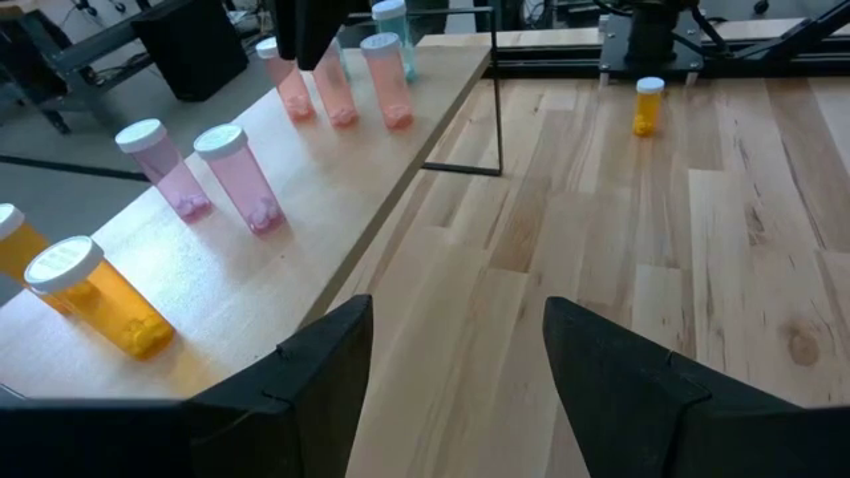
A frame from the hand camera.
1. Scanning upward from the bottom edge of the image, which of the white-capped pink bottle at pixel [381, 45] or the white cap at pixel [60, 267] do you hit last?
The white-capped pink bottle
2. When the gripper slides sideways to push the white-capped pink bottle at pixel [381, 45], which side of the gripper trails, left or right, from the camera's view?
Right
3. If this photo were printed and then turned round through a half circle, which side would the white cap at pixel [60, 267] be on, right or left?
Right
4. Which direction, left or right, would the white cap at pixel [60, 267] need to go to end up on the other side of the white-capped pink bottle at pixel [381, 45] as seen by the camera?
Right
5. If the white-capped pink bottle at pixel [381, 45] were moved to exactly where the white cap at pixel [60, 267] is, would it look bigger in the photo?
Yes
